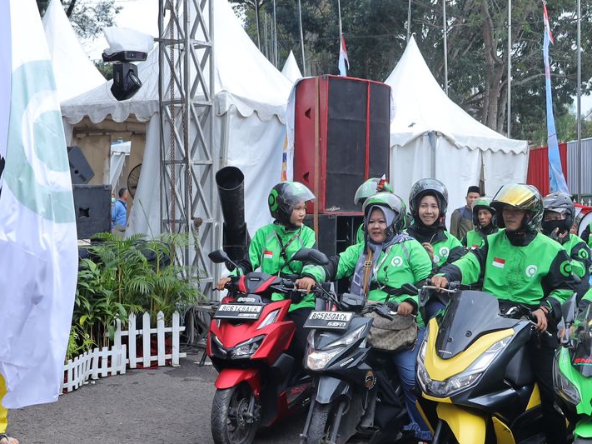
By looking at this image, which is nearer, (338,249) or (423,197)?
(423,197)

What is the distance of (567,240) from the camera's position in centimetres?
783

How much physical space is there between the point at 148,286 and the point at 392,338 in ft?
12.3

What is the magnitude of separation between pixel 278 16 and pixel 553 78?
10.5 metres

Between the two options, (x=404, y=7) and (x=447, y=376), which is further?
(x=404, y=7)

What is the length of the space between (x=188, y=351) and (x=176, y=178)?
2219 mm

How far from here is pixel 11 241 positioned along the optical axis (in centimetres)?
455

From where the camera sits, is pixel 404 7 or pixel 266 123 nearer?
pixel 266 123

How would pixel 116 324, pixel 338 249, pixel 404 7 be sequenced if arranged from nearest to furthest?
pixel 116 324 < pixel 338 249 < pixel 404 7

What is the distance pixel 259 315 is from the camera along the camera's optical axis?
593cm

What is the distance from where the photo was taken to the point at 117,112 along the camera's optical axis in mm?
13680

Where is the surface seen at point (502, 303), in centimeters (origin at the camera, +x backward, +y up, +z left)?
(-513, -46, -115)

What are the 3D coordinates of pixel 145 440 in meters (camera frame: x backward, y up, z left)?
(-6.27, -1.54, 1.06)

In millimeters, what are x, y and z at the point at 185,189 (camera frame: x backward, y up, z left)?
(-10529, 382, 1310)

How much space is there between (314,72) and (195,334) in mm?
26831

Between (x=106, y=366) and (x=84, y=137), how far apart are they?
793cm

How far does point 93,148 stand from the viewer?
1544 centimetres

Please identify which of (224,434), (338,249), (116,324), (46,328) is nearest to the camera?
(46,328)

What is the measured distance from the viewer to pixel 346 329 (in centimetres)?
549

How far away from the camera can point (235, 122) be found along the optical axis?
13197 mm

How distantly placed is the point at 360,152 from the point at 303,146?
0.90 m

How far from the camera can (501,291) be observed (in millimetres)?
5603

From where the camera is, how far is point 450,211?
16.9 metres
